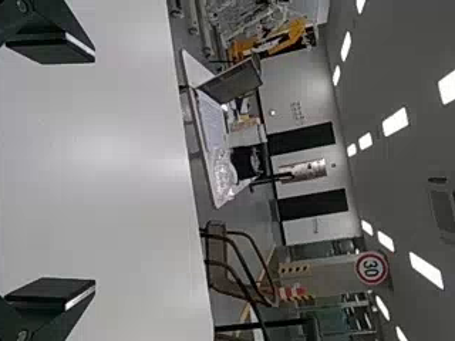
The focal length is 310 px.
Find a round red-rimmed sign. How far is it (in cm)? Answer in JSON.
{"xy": [370, 266], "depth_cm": 445.3}
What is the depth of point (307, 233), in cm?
914.9
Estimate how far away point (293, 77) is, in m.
8.66
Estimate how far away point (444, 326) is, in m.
4.51
